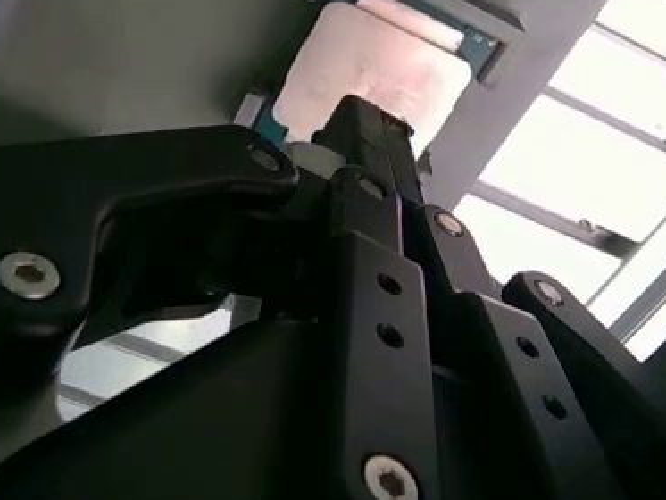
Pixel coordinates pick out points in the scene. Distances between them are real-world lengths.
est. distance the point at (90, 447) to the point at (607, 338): 8.3 cm
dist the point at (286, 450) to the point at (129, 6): 14.9 cm
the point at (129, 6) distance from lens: 18.4 cm
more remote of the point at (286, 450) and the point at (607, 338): The point at (607, 338)
